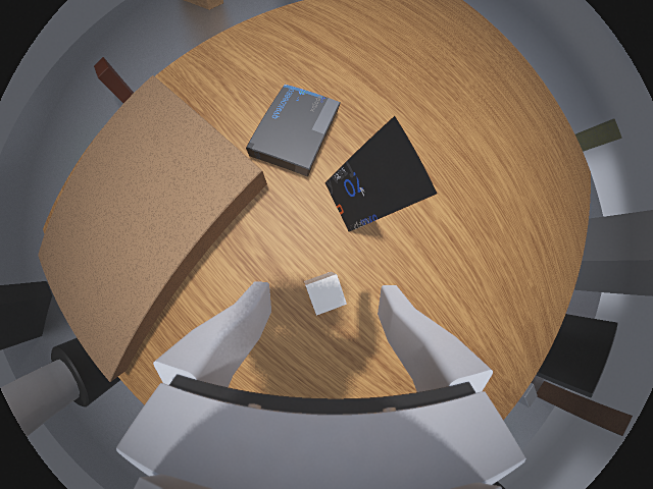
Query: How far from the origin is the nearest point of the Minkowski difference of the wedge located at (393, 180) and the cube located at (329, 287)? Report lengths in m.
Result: 0.035 m
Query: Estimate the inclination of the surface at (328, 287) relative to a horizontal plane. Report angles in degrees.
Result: 0 degrees
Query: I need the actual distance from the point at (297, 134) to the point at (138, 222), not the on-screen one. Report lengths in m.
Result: 0.142 m
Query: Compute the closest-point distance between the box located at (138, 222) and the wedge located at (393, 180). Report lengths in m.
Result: 0.047 m
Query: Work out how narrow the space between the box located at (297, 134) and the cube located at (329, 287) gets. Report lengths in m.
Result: 0.080 m
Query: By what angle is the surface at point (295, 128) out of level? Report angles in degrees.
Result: 0 degrees
